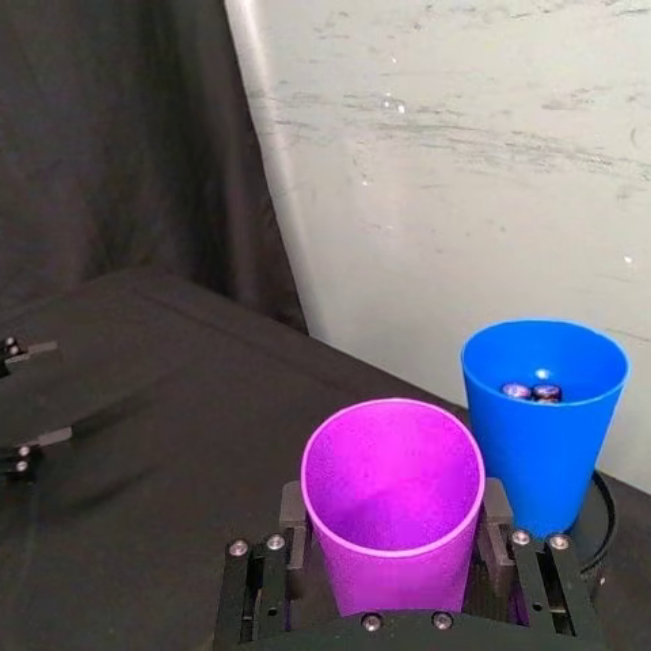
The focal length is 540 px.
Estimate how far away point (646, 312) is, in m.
0.58
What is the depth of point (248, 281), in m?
0.93
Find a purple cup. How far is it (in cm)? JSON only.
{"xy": [392, 468], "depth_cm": 17.1}
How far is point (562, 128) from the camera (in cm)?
55.9
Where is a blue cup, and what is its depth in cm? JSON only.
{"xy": [540, 446], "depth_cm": 19.7}
